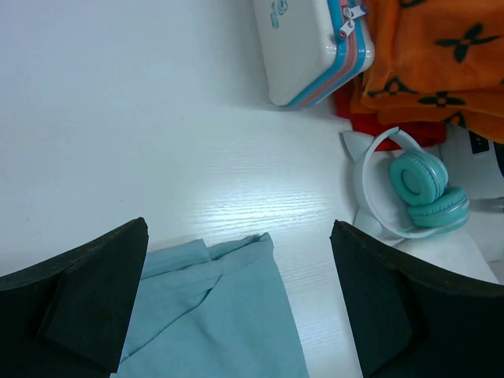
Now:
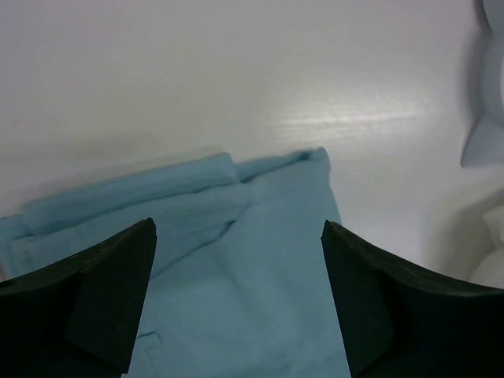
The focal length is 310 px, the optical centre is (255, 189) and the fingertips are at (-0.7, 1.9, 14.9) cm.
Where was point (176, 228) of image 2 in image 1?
[167, 297]
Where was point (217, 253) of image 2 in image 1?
[199, 316]
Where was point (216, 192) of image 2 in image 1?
[196, 268]
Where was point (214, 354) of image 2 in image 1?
out of view
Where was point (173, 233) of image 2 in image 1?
[166, 302]
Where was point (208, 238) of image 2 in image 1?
[192, 304]
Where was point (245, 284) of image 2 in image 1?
[220, 342]
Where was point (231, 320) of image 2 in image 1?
[209, 377]
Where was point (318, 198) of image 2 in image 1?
[268, 269]
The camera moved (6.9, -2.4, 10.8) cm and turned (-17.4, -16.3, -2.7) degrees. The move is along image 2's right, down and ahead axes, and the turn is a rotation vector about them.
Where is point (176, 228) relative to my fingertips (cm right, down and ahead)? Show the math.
In image 1: (167, 297)
Lens distortion: small
Corrected for the turn = (167, 297) rotated by (17.4, 16.3, 2.7) degrees = (258, 194)
Disparity in x = 258 - 176 = 82 px
Pixels from centre = 258 - 255 = 3 px
Depth = (focal length * move right - pixels from centre * move ahead) / disparity = (310 * 6.9 - 3 * 10.8) / 82 = (2139 - 32.4) / 82 = 2106.6 / 82 = 25.7 cm
Right of the camera = (x - centre x) * depth / focal length = (176 - 255) * 25.7 / 310 = -6.5 cm
Down from the camera = (y - centre y) * depth / focal length = (228 - 189) * 25.7 / 310 = 3.2 cm
From the fingertips = (right, down, depth) - fingertips = (-6.5, 3.2, 25.7) - (-0.7, 1.9, 14.9) = (-5.8, 1.3, 10.8) cm
If I closed now, would that point be between the fingertips? no
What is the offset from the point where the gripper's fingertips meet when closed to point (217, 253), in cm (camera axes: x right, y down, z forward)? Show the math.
In image 1: (199, 316)
Lens distortion: small
Corrected for the turn = (199, 316) rotated by (17.4, 16.3, 2.7) degrees = (286, 214)
Disparity in x = 286 - 217 = 69 px
Pixels from centre = 286 - 255 = 31 px
Depth = (focal length * move right - pixels from centre * move ahead) / disparity = (310 * 6.9 - 31 * 10.8) / 69 = (2139 - 334.8) / 69 = 1804.2 / 69 = 26.1 cm
Right of the camera = (x - centre x) * depth / focal length = (217 - 255) * 26.1 / 310 = -3.2 cm
Down from the camera = (y - centre y) * depth / focal length = (253 - 189) * 26.1 / 310 = 5.4 cm
From the fingertips = (right, down, depth) - fingertips = (-3.2, 5.4, 26.1) - (-0.7, 1.9, 14.9) = (-2.5, 3.5, 11.2) cm
If I closed now, would that point be between the fingertips? no
